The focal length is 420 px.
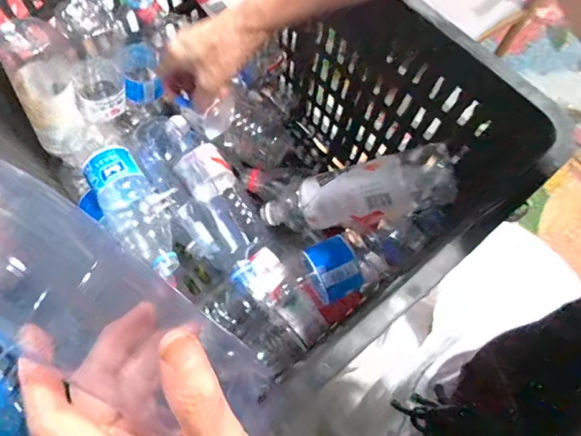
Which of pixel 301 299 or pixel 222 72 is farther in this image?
pixel 301 299

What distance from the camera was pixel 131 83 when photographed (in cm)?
53.6

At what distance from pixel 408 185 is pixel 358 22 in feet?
0.564

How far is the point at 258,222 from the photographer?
0.523m

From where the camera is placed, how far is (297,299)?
0.483m

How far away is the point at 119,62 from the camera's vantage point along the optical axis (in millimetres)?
513

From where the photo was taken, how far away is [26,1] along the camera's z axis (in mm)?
431

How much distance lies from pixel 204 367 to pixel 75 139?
45.8cm

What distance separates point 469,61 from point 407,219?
0.156 meters

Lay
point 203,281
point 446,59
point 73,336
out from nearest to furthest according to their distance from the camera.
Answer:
point 73,336 → point 446,59 → point 203,281

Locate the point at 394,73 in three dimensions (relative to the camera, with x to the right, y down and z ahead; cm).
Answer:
(10.7, -14.9, 44.4)

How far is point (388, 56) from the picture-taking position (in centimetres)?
43.4

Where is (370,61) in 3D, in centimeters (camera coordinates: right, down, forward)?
(8.5, -16.7, 45.8)

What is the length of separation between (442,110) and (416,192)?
84 millimetres

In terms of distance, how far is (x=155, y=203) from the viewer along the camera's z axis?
492mm

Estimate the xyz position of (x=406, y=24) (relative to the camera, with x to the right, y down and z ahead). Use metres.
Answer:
(0.104, -0.175, 0.390)

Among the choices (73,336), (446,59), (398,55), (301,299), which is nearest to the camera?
(73,336)

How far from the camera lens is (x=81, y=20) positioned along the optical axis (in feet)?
1.390

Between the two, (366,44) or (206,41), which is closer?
(206,41)

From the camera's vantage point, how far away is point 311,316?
481 millimetres

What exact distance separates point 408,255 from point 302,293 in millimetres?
123

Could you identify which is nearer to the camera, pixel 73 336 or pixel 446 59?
pixel 73 336

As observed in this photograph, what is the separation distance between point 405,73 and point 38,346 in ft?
1.298
